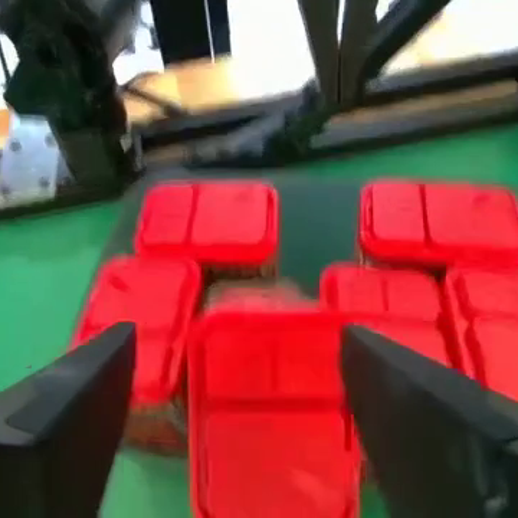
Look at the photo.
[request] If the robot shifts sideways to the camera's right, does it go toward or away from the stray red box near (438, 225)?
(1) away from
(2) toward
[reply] 2
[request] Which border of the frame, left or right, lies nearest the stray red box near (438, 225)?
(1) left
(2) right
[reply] 2
